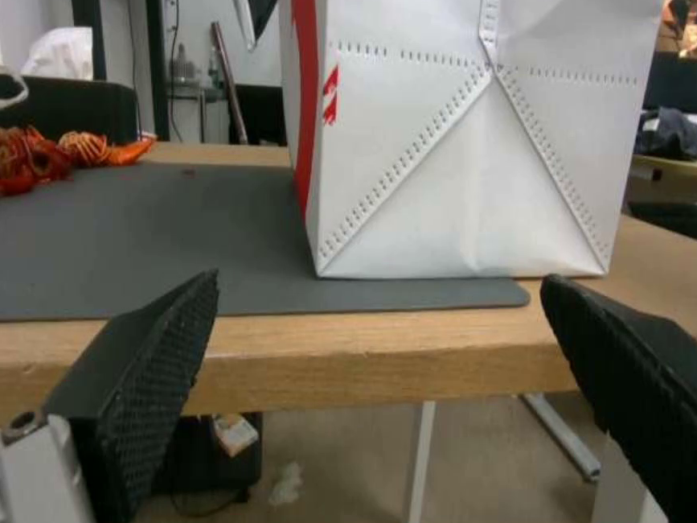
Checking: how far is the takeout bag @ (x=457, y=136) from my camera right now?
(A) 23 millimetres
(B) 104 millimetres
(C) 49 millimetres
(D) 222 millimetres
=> (D) 222 millimetres
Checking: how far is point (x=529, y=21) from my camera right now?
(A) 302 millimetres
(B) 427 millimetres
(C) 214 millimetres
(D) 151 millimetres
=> (C) 214 millimetres
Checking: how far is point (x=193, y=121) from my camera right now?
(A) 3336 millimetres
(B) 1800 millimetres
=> (B) 1800 millimetres
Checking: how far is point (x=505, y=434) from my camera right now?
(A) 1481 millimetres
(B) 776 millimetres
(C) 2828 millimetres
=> (A) 1481 millimetres
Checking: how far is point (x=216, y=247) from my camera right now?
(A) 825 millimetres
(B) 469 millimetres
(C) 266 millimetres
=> (C) 266 millimetres
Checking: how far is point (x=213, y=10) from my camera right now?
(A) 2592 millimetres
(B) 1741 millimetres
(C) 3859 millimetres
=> (A) 2592 millimetres
